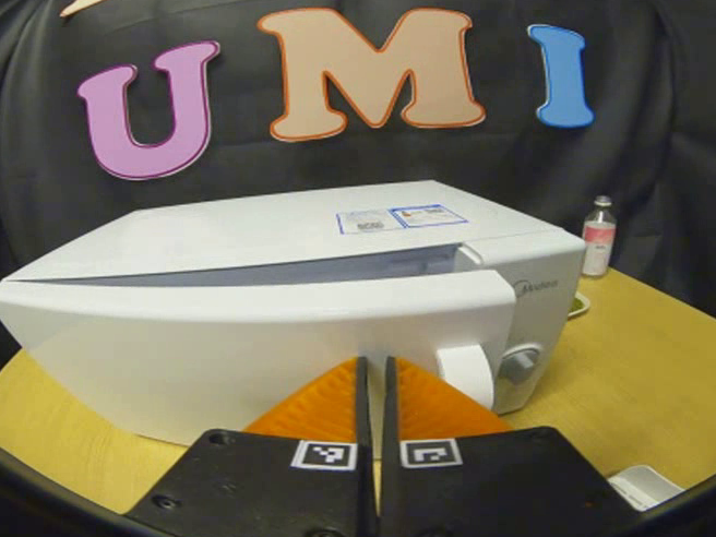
> distance camera the point at (x=655, y=175)
I need it in millimeters. Format: JSON
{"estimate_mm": 601}
> Tell me if the white microwave oven at (x=288, y=293) is beyond 83 millimeters from the camera. Format: JSON
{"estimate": true}
> farther from camera: the point at (x=490, y=167) or the handle at (x=465, y=372)? Format: JSON
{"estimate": "point at (x=490, y=167)"}
> Pick the farther one: the point at (x=296, y=288) or the point at (x=354, y=155). Format: JSON
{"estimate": "point at (x=354, y=155)"}
> What's farther from the viewpoint: the point at (x=393, y=486) or the point at (x=622, y=259)? Format: JSON
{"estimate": "point at (x=622, y=259)"}
> Estimate the distance between the camera and the point at (x=233, y=458). I need it in millimeters. Format: JSON
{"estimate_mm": 73}
> So how far is the handle at (x=465, y=372) from the point at (x=233, y=458), in millimeters? Format: JSON
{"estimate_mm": 104}
